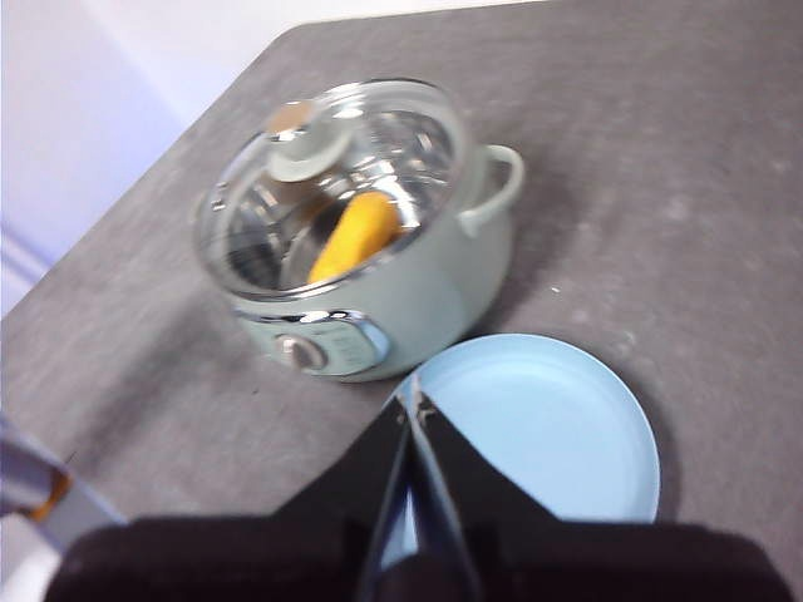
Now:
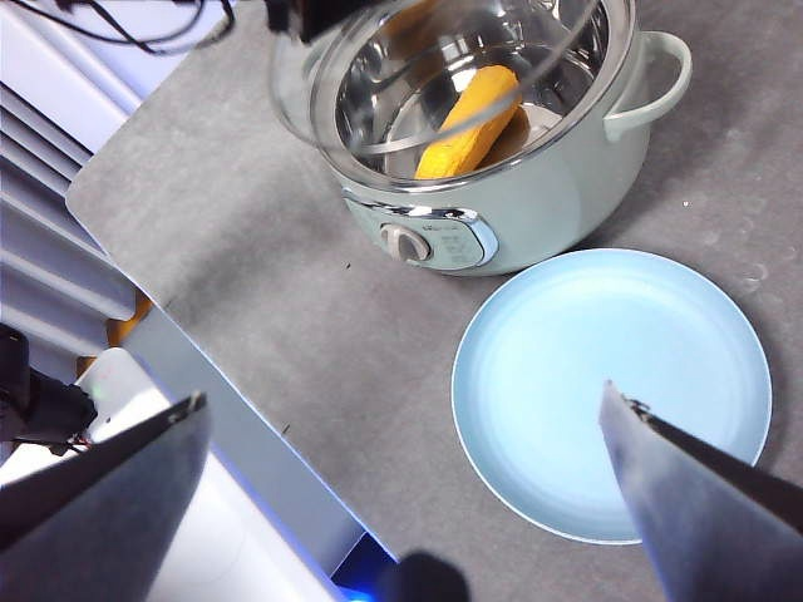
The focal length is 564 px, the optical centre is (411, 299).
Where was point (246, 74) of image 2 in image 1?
[153, 231]
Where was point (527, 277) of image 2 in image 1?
[424, 373]
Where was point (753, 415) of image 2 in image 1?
[645, 468]
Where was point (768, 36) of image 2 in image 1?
[599, 148]
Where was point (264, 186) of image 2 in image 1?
[170, 328]
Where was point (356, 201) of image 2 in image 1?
[251, 319]
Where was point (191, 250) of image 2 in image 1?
[94, 401]
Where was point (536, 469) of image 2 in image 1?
hidden
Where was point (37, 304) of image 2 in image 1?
out of view
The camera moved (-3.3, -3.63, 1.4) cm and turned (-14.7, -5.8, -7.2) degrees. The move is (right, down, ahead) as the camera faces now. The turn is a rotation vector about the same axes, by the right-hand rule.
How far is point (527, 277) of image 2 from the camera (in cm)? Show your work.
Same point in image 1: (424, 373)
Lens distortion: small
Corrected for the turn = (424, 373) rotated by (14.7, 5.8, 7.2) degrees = (481, 232)
Parallax in x = 481 - 527 = -46 px
Pixels from centre = 481 - 411 = 70 px
Depth = (focal length · move right - pixels from centre · move ahead) / parallax = (564 · (-3.3) - 70 · 1.4) / (-46) = (-1861.2 - 98) / (-46) = -1959.2 / (-46) = 42.6 cm
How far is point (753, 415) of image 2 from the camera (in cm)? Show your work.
Same point in image 1: (645, 468)
Lens distortion: small
Corrected for the turn = (645, 468) rotated by (14.7, 5.8, 7.2) degrees = (687, 354)
Parallax in x = 687 - 753 = -66 px
Pixels from centre = 687 - 411 = 276 px
Depth = (focal length · move right - pixels from centre · move ahead) / parallax = (564 · (-3.3) - 276 · 1.4) / (-66) = (-1861.2 - 386.4) / (-66) = -2247.6 / (-66) = 34.1 cm
